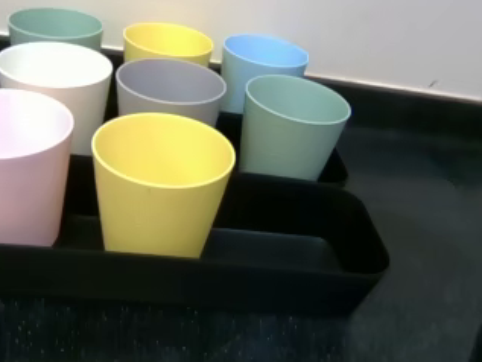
Looking through the camera, the grey cup at [171, 85] is about 375 millimetres away.
The true width of the yellow cup at [164, 154] is 65 millimetres.
Seen from the camera, of the yellow cup at [164, 154] and the tray at [309, 242] the further one is the tray.
